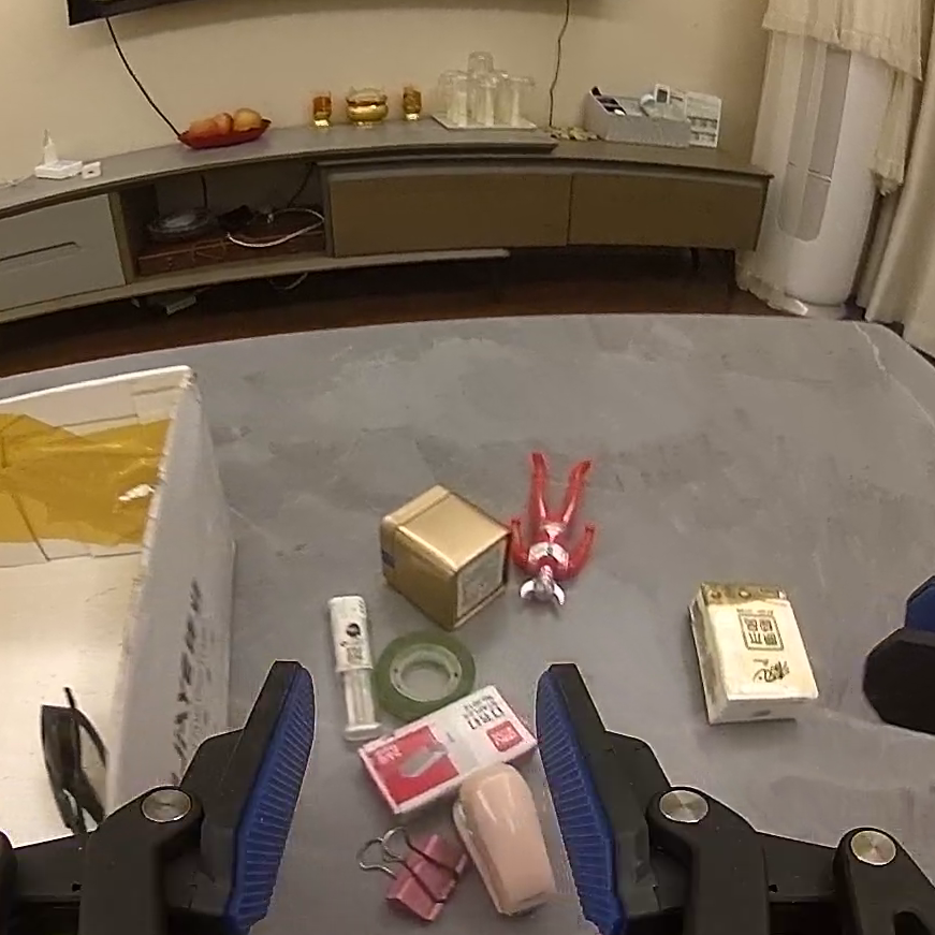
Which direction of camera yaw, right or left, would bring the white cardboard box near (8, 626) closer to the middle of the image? left
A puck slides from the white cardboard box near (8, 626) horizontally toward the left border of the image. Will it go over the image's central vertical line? no
